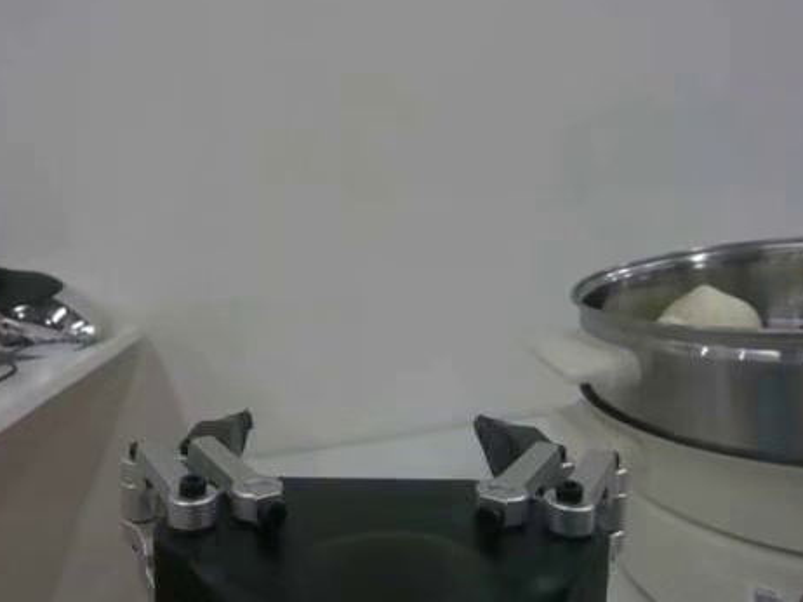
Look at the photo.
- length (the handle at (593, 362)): 76 millimetres
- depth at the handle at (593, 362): 374 millimetres
